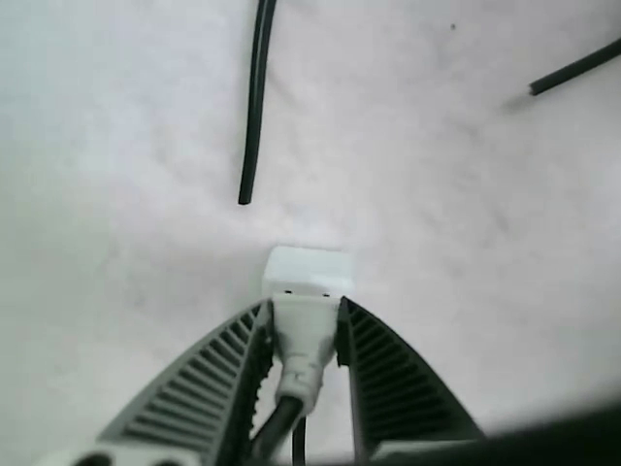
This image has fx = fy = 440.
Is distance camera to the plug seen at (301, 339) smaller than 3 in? No
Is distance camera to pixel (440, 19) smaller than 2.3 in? No
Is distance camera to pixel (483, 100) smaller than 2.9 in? No
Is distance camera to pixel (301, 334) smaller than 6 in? Yes
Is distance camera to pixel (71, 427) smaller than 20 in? Yes
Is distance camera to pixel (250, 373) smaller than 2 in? No
